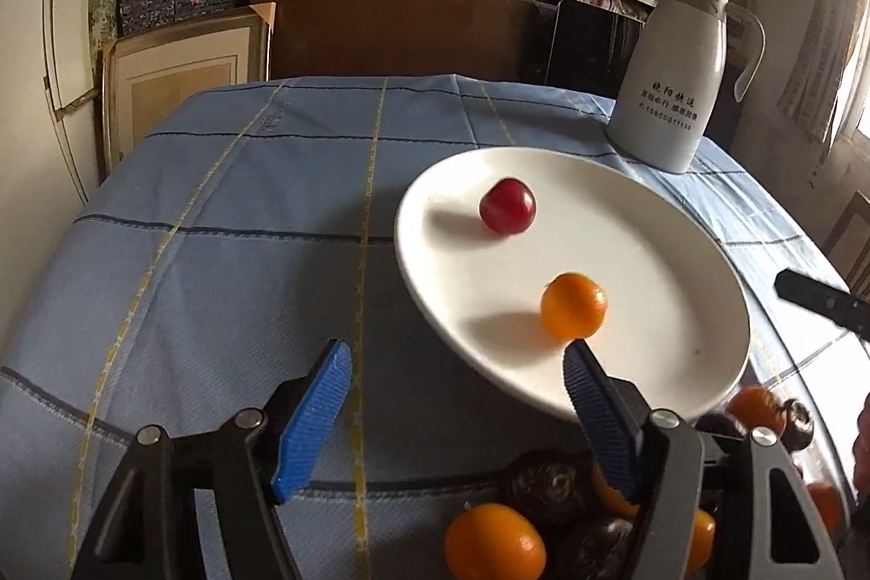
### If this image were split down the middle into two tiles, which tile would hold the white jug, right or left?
Right

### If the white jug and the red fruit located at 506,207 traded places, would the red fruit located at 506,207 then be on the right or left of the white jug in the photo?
Right

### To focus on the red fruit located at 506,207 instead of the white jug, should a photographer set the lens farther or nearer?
Nearer

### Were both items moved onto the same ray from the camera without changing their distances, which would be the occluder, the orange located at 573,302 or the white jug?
The orange

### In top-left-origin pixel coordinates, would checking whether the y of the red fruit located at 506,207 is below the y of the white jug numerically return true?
No

